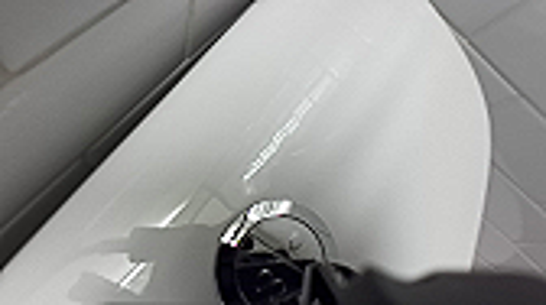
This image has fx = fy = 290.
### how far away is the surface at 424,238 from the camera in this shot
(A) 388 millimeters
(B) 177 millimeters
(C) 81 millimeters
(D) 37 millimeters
B

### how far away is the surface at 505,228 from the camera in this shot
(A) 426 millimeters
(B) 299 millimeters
A

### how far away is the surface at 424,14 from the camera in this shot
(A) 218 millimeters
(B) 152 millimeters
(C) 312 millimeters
A

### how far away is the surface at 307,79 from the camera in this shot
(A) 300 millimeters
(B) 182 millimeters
B

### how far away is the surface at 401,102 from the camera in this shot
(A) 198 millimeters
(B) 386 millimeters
A

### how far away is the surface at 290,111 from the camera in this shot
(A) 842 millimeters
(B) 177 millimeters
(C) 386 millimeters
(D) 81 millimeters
B

